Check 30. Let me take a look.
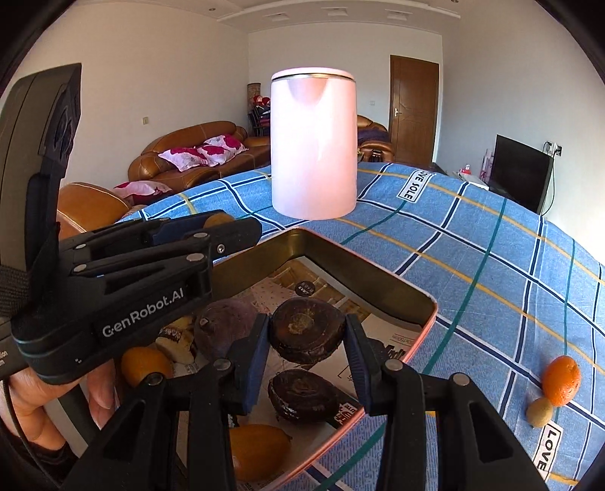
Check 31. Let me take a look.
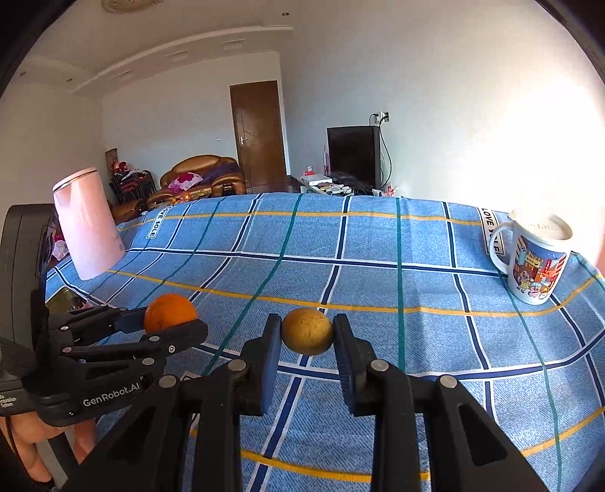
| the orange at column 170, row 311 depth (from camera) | 0.145 meters. |
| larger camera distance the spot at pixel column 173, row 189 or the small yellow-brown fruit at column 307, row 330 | The spot at pixel column 173, row 189. |
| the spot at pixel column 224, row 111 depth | 3.356 meters. |
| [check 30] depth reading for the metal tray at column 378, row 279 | 0.172 meters. |
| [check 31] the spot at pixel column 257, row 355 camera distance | 0.086 meters. |
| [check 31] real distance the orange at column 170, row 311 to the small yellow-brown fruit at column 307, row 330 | 0.105 meters. |
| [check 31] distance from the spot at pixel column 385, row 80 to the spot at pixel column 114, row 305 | 1.783 meters. |
